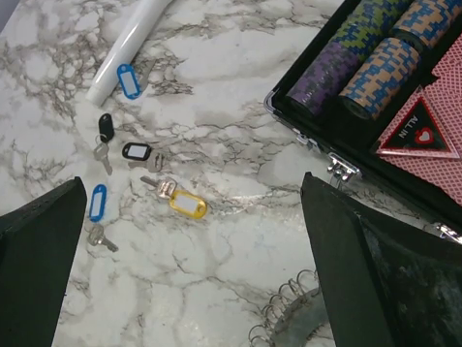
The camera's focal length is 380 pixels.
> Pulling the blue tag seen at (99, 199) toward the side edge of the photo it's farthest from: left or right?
right
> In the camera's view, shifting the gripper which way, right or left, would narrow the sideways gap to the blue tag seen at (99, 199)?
left
